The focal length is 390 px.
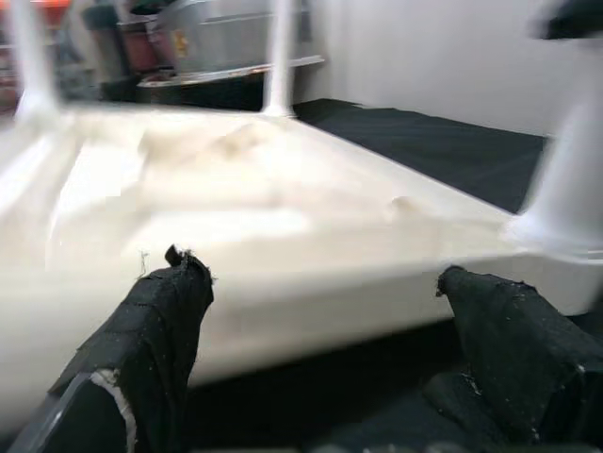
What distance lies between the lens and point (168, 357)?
0.238 feet

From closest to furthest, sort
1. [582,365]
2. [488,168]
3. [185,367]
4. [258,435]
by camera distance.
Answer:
[582,365], [185,367], [258,435], [488,168]

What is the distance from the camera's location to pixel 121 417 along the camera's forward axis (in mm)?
59

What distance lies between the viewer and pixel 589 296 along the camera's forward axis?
20.9cm

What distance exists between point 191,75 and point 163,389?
833mm

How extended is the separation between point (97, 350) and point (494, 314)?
0.077 m

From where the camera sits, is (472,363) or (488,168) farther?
(488,168)

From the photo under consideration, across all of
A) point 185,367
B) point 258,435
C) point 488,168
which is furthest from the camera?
point 488,168

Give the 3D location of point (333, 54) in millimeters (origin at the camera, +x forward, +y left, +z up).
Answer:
(821, -60, 366)

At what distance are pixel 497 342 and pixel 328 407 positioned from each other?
11.0 cm

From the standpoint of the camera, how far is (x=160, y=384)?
6.9 cm

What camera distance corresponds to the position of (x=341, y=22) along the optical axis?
0.808 meters

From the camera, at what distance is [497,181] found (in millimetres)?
380

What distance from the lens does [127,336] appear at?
6.4 cm

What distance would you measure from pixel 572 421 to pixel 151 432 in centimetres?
7.0

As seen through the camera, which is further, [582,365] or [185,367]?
[185,367]

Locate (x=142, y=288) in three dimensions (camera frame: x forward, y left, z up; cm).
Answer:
(8.1, 3.4, -1.3)

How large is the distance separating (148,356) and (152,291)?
18 mm

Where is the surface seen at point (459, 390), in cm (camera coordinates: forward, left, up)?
(9.2, -3.7, -4.0)

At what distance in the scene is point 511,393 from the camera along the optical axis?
7.5 centimetres

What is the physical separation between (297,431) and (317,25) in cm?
80.3

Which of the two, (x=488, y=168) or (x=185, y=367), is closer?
(x=185, y=367)

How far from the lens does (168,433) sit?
0.071 metres
